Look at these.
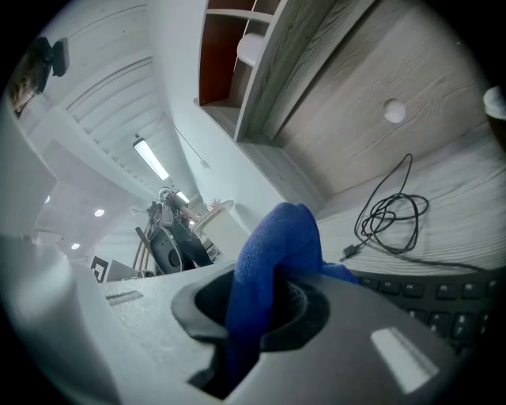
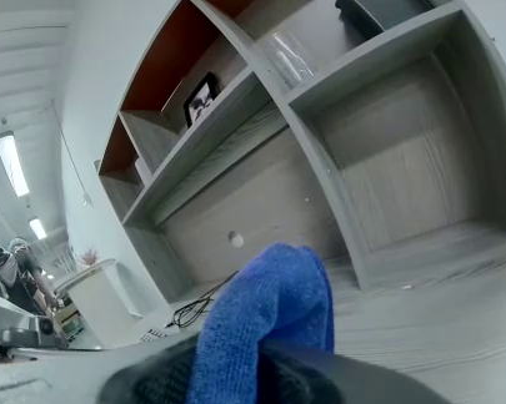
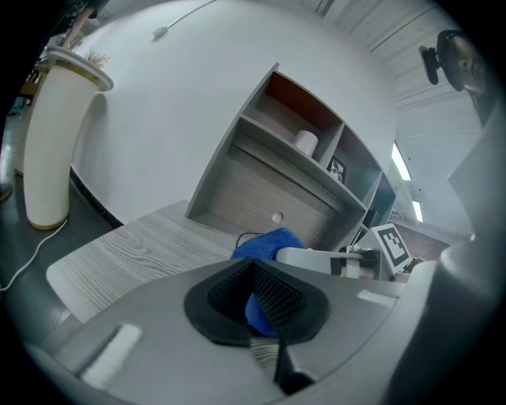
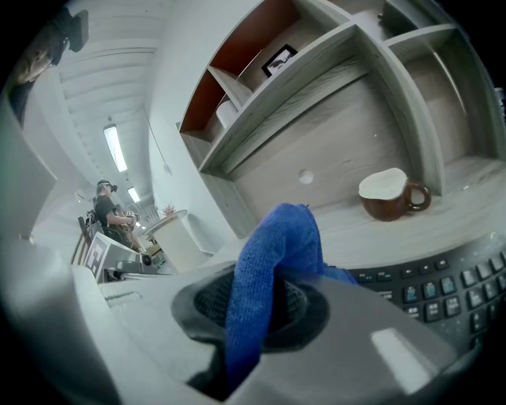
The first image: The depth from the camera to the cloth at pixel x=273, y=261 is 8 centimetres.
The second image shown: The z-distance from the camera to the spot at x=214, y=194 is 50 centimetres.
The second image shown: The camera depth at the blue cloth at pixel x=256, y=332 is 7 centimetres.
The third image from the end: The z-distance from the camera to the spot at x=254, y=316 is 7 centimetres.
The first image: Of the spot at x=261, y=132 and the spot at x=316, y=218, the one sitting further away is the spot at x=261, y=132.
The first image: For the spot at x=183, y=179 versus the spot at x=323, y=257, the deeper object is the spot at x=183, y=179.
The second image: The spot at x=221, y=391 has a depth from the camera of 5 centimetres.
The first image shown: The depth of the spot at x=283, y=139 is 37 centimetres.
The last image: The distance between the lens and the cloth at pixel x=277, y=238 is 9 centimetres.
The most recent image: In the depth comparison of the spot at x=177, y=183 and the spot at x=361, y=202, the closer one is the spot at x=361, y=202.
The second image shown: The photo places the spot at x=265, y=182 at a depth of 42 centimetres.
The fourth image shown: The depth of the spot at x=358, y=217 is 21 centimetres.
